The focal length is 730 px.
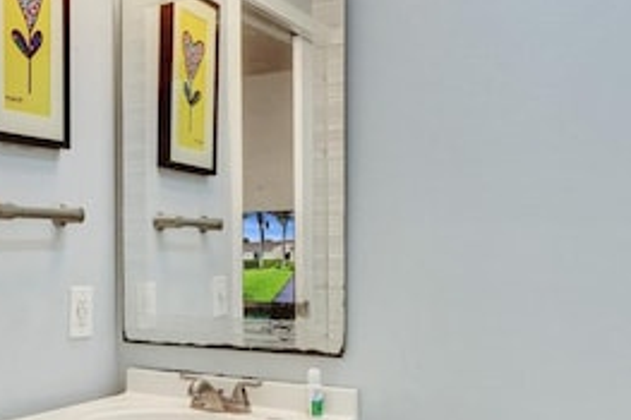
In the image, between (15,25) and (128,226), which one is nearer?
(15,25)

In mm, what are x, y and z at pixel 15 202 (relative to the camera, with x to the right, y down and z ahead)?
(-659, -16, 1546)

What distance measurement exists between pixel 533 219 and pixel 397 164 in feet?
0.97

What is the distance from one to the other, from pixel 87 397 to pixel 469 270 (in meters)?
0.96

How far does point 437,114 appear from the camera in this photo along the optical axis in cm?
154

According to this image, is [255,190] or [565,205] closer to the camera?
[565,205]

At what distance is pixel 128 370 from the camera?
1.81m

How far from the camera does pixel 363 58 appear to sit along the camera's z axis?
1.62 meters

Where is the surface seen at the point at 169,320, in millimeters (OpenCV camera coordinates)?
(-368, 276, 1781)

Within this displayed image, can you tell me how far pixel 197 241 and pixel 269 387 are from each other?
40 centimetres

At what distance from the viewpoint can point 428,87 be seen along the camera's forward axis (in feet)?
5.10

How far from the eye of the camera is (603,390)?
4.52 ft

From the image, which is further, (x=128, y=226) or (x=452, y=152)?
(x=128, y=226)

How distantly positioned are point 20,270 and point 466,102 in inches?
39.7

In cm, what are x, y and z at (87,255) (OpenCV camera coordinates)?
(-56, 11, 175)

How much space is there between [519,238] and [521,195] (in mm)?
82

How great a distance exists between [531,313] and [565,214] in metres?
0.19

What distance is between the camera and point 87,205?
1750mm

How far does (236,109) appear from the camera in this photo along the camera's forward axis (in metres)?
1.74

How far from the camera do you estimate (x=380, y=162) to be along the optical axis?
1.59 meters
